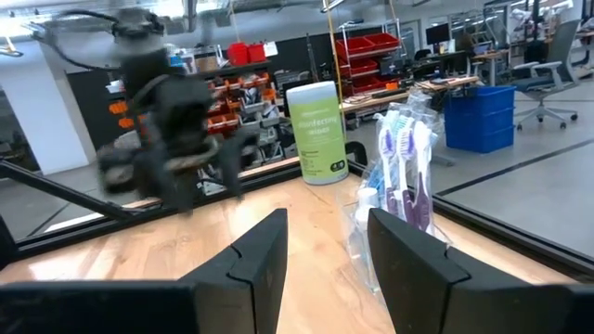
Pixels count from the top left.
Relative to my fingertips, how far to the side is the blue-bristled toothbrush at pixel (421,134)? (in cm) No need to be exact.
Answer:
Right: 10 centimeters.
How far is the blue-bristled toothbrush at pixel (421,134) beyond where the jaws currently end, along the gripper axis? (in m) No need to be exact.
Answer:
0.17 meters.
